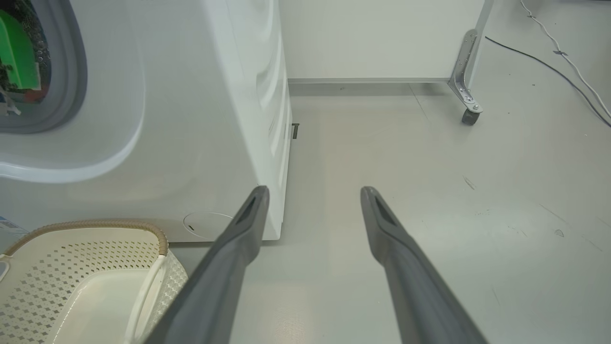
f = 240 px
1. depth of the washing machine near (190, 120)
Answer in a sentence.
Along the camera's viewing axis, the washing machine near (190, 120) is 245 mm out.
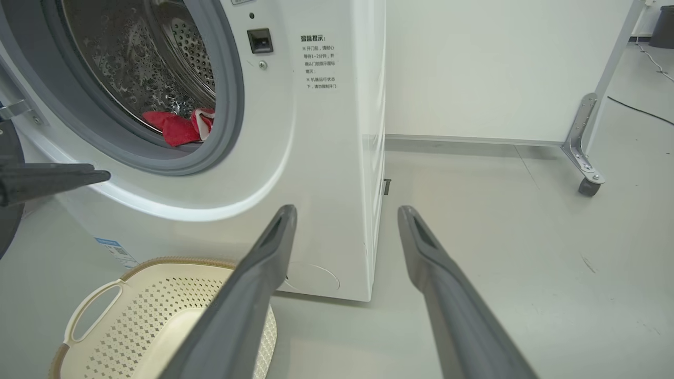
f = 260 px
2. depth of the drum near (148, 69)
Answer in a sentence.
Along the camera's viewing axis, the drum near (148, 69) is 554 mm out.
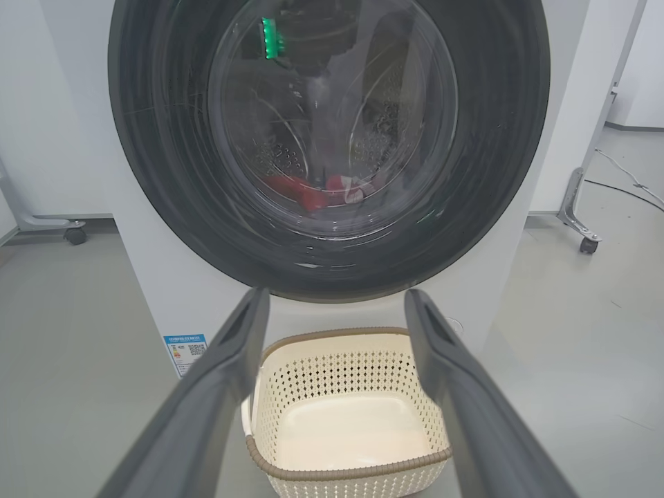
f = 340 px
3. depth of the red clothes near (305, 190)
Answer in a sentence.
Along the camera's viewing axis, the red clothes near (305, 190) is 520 mm out.
